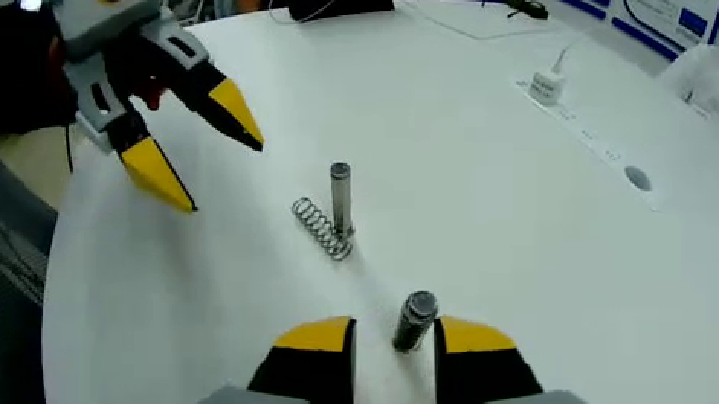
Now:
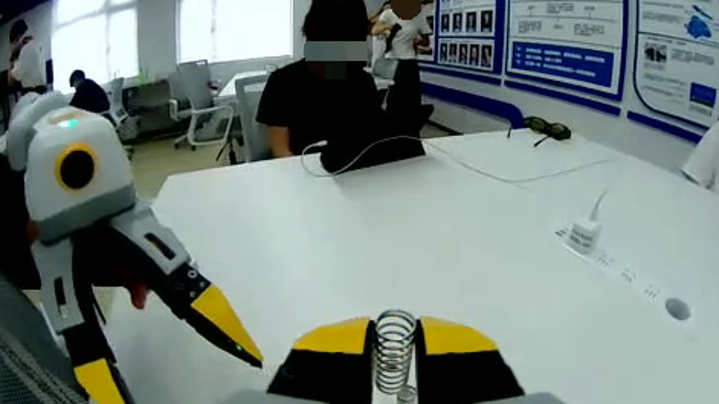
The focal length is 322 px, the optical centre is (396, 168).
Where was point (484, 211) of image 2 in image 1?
[447, 56]
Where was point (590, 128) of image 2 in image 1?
[570, 20]
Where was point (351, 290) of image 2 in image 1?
[305, 109]
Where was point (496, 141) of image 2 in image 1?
[469, 6]
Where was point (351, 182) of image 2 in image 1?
[318, 29]
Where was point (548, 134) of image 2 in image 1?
[525, 11]
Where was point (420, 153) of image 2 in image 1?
[389, 7]
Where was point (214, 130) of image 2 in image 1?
[186, 9]
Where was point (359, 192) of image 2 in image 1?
[325, 39]
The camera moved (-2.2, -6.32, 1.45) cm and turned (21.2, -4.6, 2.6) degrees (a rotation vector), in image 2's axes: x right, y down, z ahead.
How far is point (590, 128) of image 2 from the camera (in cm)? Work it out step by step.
Match in image 1: (570, 20)
Lens distortion: too large to triangulate
Depth: about 207.0 cm
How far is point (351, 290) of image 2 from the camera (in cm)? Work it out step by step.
Match in image 1: (305, 109)
Lens distortion: too large to triangulate
Depth: about 31.8 cm
